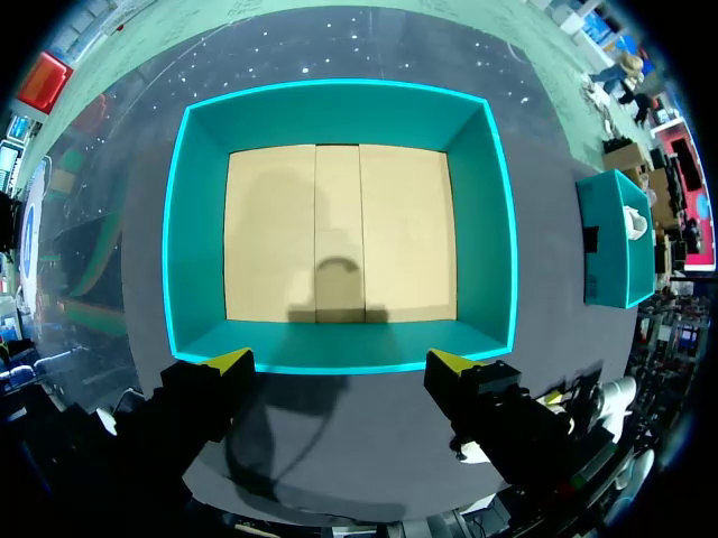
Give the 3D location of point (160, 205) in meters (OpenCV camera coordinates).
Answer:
(-0.350, -0.115, 0.323)

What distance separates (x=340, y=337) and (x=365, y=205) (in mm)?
185

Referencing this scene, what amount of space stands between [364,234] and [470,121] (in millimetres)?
223

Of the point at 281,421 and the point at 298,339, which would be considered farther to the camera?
the point at 281,421

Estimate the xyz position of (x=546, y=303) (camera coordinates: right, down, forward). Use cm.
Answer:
(39.5, 7.0, 35.4)

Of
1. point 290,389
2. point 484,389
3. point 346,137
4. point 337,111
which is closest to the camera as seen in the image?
point 484,389

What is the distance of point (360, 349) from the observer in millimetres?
240

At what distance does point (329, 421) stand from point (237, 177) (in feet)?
1.40

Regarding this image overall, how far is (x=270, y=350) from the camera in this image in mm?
231

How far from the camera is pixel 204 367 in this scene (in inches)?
2.98

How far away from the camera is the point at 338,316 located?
0.33 m

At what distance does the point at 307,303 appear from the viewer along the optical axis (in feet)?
1.09

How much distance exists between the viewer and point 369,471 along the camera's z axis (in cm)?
34.6

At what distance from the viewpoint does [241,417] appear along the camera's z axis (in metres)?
0.34

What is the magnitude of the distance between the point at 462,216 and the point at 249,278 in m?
0.32

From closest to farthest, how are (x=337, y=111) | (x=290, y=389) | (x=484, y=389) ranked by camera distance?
1. (x=484, y=389)
2. (x=337, y=111)
3. (x=290, y=389)

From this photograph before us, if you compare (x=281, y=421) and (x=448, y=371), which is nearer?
(x=448, y=371)

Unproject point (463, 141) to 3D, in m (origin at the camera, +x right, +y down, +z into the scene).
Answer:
(0.159, -0.179, 0.273)

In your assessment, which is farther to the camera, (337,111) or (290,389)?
(290,389)

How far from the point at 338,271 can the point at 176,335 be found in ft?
0.75

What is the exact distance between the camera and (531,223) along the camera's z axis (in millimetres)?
349

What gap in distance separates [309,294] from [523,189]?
43.0 cm

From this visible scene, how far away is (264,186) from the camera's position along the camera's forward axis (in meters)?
0.33
